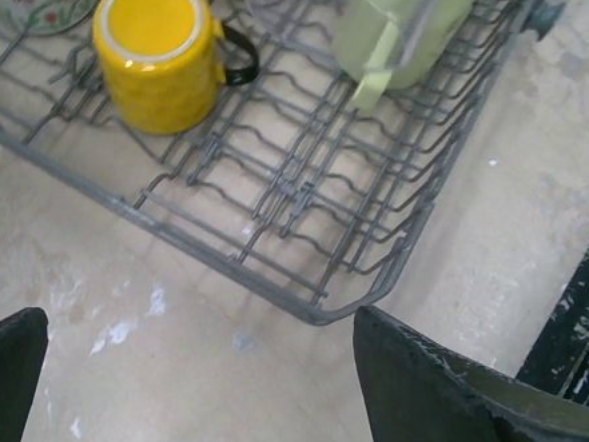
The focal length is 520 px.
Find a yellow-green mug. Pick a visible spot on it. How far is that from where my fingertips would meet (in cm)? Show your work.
Where the fingertips would meet: at (198, 321), depth ≈ 14.8 cm
Yellow-green mug: at (156, 30), depth ≈ 35.0 cm
Forward = object depth - fingertip depth = 35.0 - 14.8 = 20.2 cm
Right of the fingertips ≈ -3.9 cm
Down from the fingertips ≈ -16.3 cm
Distance = sqrt(forward^2 + right^2 + down^2) = sqrt(20.2^2 + (-3.9)^2 + (-16.3)^2) = 26.2 cm
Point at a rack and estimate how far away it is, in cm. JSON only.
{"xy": [298, 195], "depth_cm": 41.1}
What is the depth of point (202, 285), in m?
0.399
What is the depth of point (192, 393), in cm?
37.9
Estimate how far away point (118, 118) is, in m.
0.432
